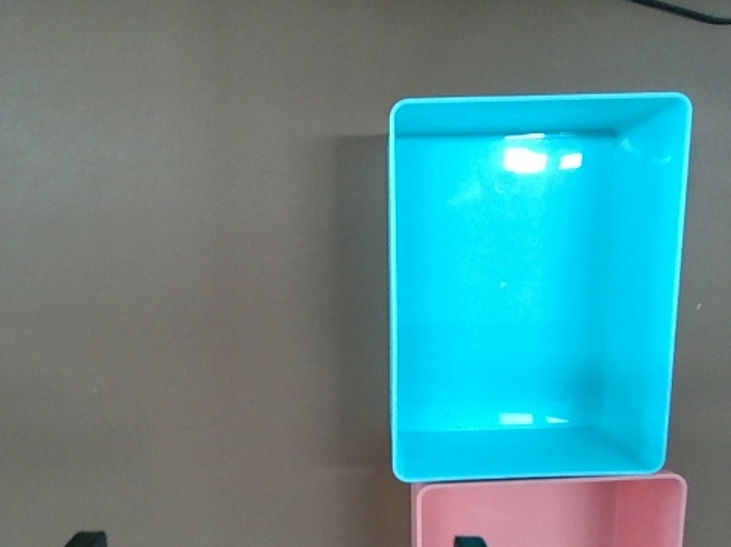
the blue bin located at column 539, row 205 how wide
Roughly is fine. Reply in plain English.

To fit around the blue bin located at column 539, row 205, the fingers should spread 25 cm.

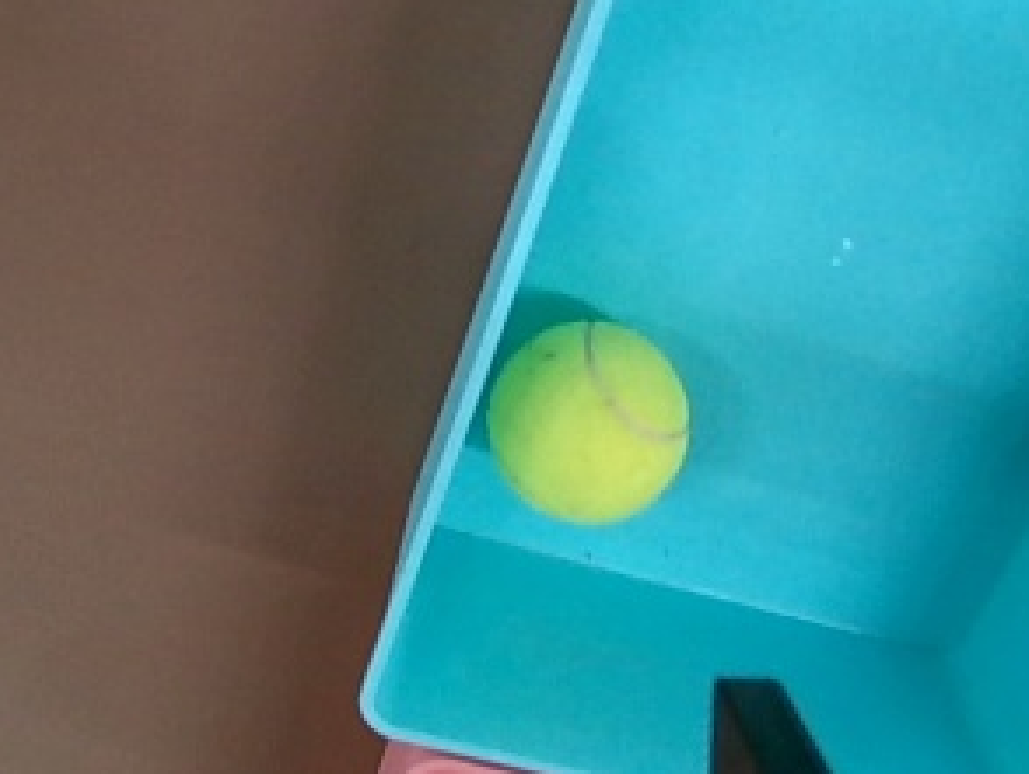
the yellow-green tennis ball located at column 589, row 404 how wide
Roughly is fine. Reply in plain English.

To fit around the yellow-green tennis ball located at column 589, row 404, the fingers should spread 6 cm.

